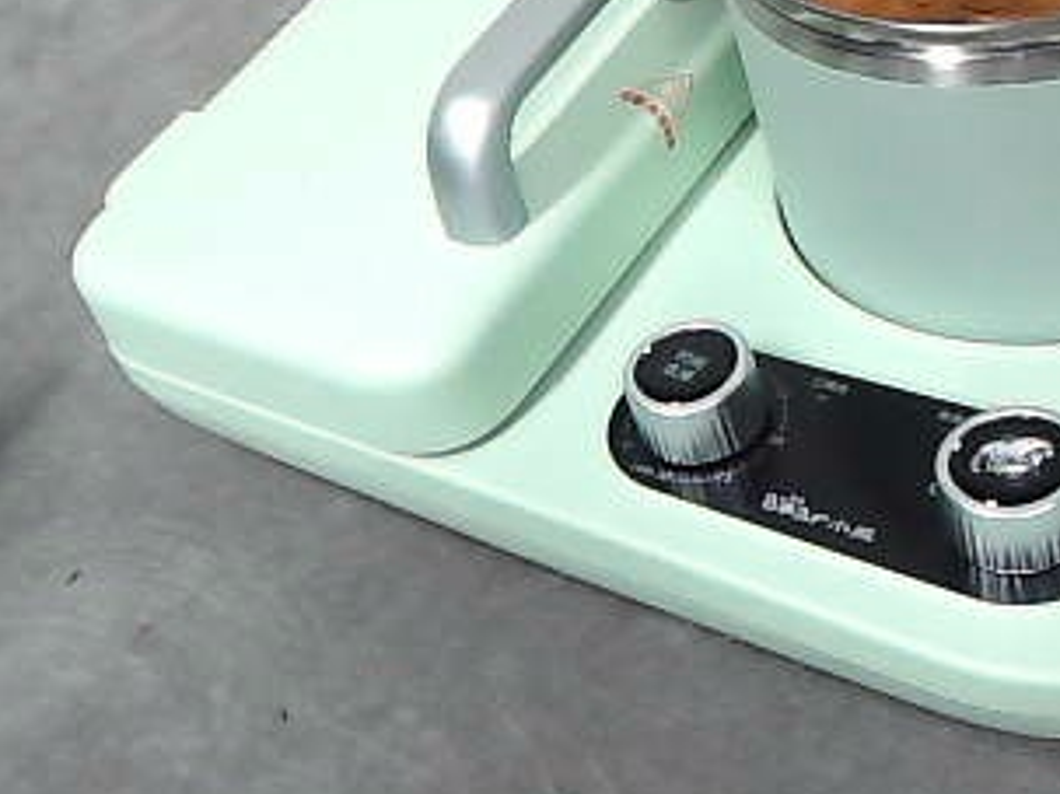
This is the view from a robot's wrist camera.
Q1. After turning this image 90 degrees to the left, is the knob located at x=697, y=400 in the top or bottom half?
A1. top

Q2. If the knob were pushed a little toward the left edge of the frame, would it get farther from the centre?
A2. no

